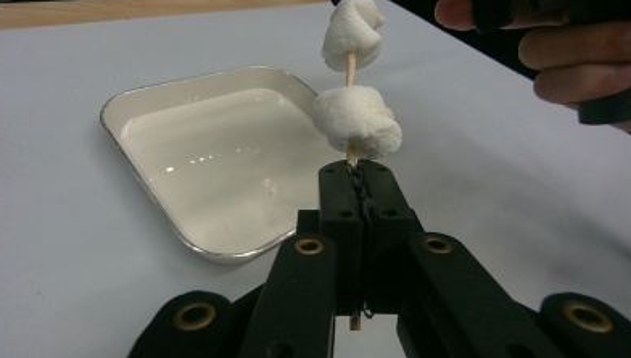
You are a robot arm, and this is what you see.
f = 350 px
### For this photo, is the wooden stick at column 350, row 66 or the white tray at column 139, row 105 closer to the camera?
The wooden stick

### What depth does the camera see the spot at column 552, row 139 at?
14 in

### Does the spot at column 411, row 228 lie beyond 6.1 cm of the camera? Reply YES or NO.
YES

